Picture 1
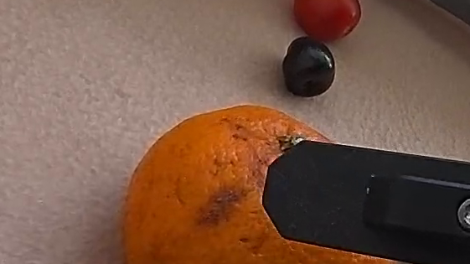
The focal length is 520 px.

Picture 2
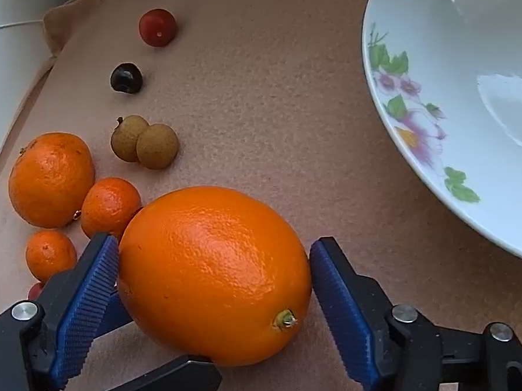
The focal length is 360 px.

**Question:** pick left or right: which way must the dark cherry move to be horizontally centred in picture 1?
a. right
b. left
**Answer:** b

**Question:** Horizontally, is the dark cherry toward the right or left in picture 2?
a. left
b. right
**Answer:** a

